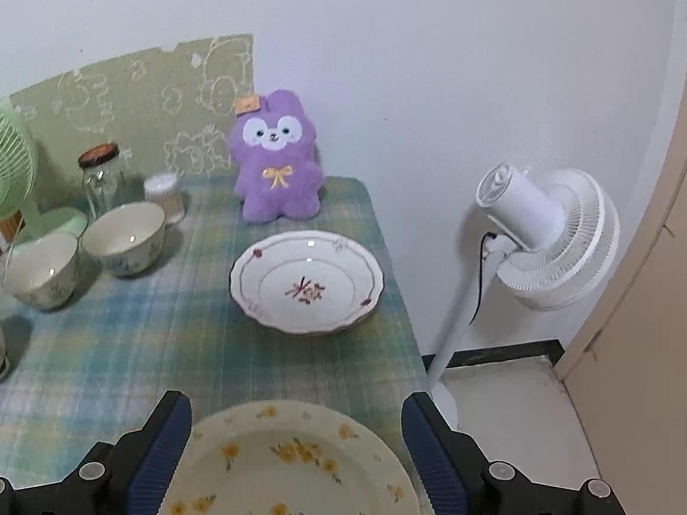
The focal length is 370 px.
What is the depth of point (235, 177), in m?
0.639
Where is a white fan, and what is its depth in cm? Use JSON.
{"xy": [556, 251], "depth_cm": 50.1}
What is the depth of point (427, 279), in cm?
86.4
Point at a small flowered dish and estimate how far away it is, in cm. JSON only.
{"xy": [309, 280], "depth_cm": 44.6}
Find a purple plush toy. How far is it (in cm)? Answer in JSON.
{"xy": [279, 179], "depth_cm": 51.3}
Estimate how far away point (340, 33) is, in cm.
46.9
